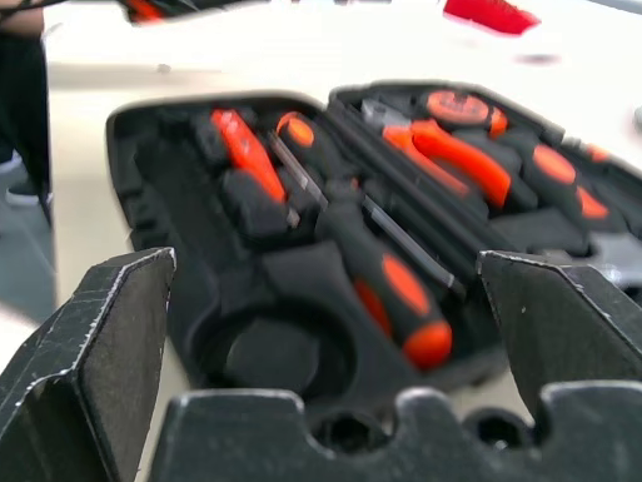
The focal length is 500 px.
Is the spot at pixel 506,152 nearer the camera than the spot at pixel 268,208, or is it the reverse?
Answer: the spot at pixel 268,208
depth check: the spot at pixel 606,258 vs the spot at pixel 219,107, which is farther
Answer: the spot at pixel 219,107
What is the depth separation between the spot at pixel 222,253 and the spot at pixel 363,137, the farther of the two? [m]
Answer: approximately 0.081m
Compute the depth of the spot at pixel 76,259 in camera coordinates. [m]
Answer: approximately 0.226m
